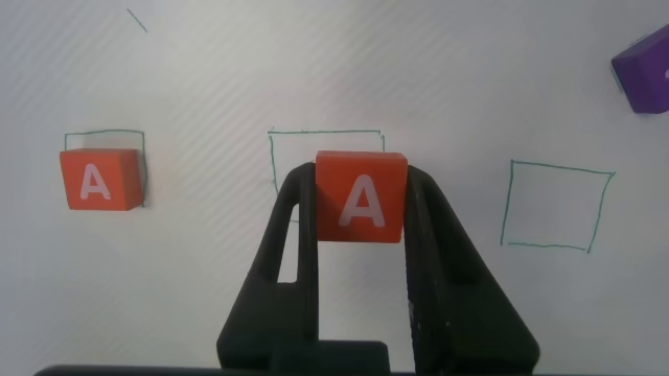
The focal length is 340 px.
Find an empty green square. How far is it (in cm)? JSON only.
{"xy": [326, 136], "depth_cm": 17.1}
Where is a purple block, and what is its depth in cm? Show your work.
Location: (643, 71)
Endpoints: (640, 40), (640, 113)
Size in the image = 113 − 40 = 73 px
Actual size ≈ 3.3 cm
Depth = focal length × actual size ÷ size in the image = 340 × 3.3 ÷ 73 = 15.4 cm
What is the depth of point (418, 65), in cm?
16.1
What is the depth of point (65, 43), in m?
0.164
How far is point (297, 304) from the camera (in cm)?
7.3
